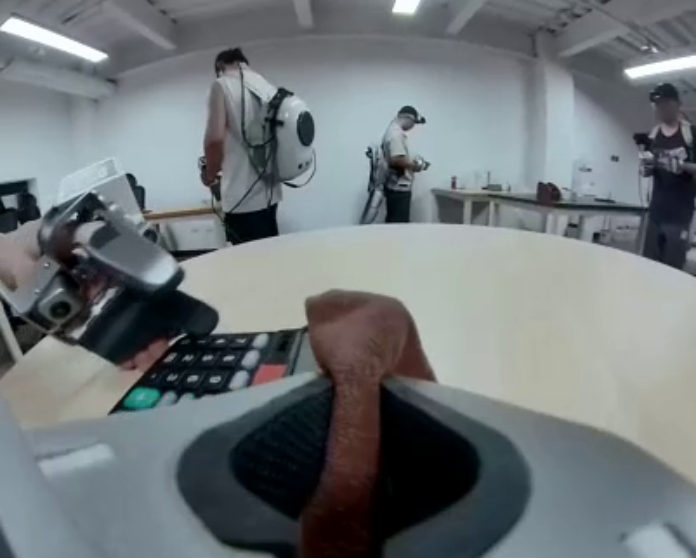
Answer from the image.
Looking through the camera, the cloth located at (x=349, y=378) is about ten centimetres away.
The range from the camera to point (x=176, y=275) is sixteen centimetres.
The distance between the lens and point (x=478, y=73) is two hundred forty-nine centimetres.
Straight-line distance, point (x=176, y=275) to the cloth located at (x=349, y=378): thirteen centimetres.
